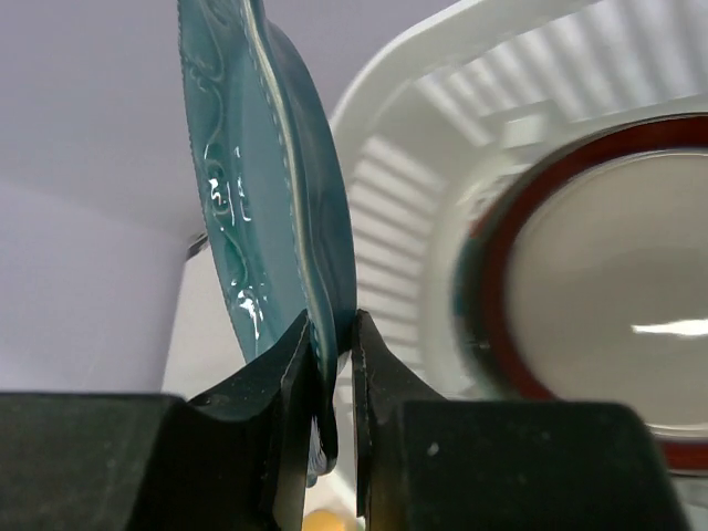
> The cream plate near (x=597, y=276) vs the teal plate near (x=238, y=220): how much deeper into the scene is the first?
6.4 centimeters
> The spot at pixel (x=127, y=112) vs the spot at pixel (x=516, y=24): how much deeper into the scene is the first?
42.0 centimeters
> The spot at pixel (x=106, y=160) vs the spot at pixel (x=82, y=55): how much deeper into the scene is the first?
23.1 centimeters
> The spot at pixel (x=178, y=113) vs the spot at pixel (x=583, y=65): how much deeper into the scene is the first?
40.6 centimeters
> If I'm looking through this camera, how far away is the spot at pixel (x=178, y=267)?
102.3 centimeters
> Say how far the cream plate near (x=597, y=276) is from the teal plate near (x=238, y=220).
24.8 centimeters
